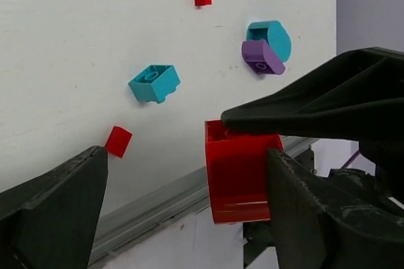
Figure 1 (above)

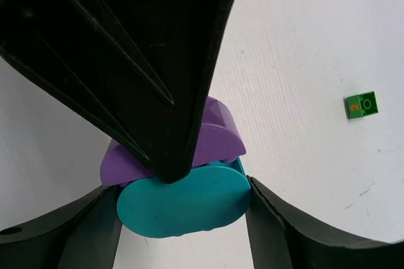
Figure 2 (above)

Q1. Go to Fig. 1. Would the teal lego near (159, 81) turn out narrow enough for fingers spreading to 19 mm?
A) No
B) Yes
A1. A)

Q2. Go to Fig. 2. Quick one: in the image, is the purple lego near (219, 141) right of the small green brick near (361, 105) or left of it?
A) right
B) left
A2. B)

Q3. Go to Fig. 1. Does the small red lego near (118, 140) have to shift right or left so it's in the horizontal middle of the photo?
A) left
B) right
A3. B)

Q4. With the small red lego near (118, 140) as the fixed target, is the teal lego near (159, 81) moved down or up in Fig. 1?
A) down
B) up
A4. A)

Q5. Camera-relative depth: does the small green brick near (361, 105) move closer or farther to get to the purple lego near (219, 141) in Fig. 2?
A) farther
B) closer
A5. B)

